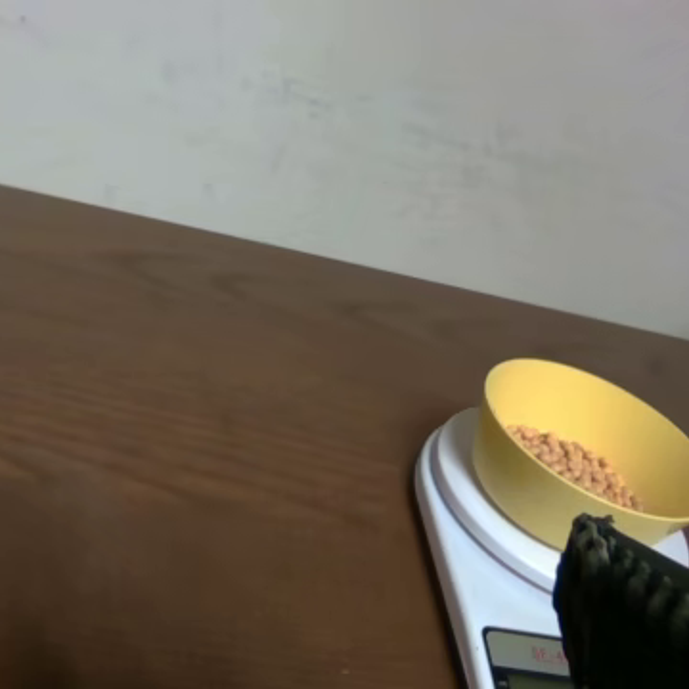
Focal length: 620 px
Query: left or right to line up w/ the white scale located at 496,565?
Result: Right.
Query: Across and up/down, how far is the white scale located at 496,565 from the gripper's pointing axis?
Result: 11 cm to the right, 16 cm down.
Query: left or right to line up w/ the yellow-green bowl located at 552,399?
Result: Right.
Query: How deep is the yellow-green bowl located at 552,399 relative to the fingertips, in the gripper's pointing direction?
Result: 25 cm.
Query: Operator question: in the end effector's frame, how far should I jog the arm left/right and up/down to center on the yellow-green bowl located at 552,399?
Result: 17 cm to the right, 12 cm down.
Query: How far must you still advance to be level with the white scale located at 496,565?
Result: 15 cm.
